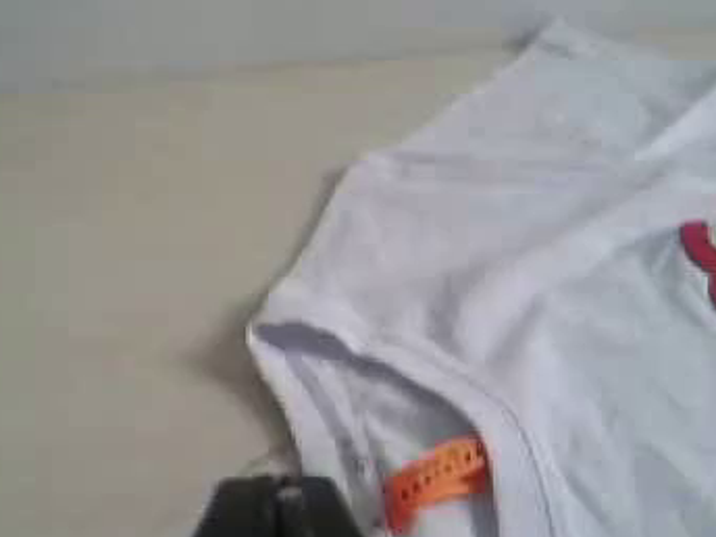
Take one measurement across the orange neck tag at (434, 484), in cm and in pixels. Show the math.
Physical size ~ 1.7 cm
Endpoints: (420, 458), (444, 502)
Apparent size = sqrt((444 - 420)**2 + (502 - 458)**2) = 50 px
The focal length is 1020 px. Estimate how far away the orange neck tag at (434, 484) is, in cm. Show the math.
Depth = focal length * physical size / apparent size = 1020 * 1.7 / 50 = 34.7 cm
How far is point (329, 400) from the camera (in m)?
0.406
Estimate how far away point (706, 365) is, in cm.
40.5
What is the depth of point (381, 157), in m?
0.573
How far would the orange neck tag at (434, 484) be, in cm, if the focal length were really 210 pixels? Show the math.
Depth = focal length * physical size / apparent size = 210 * 1.7 / 50 = 7.1 cm
